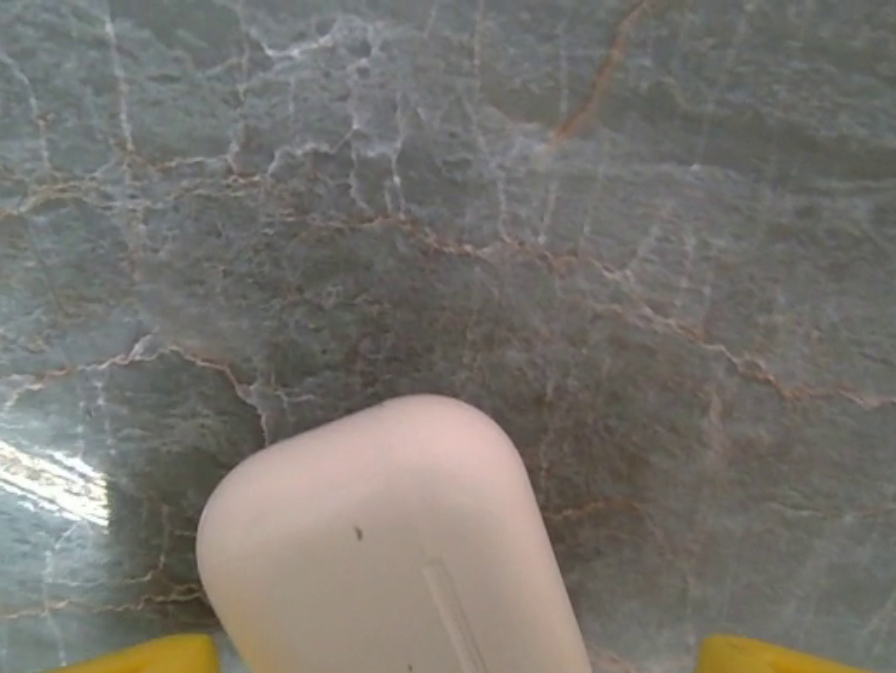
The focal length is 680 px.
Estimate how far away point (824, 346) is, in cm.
10.4
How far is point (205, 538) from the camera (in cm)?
8.6
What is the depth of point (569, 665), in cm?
9.3
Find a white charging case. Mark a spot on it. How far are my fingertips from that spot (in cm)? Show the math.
Where the fingertips would meet: pixel (456, 665), depth ≈ 9.3 cm
White charging case: pixel (383, 581), depth ≈ 8.3 cm
Ahead = object depth − fingertip depth = 8.3 − 9.3 = -1.0 cm
Right of the fingertips ≈ -0.9 cm
Down from the fingertips ≈ -1.4 cm
Distance = √(ahead² + right² + down²) = √((-1.0)² + (-0.9)² + (-1.4)²) = 1.9 cm
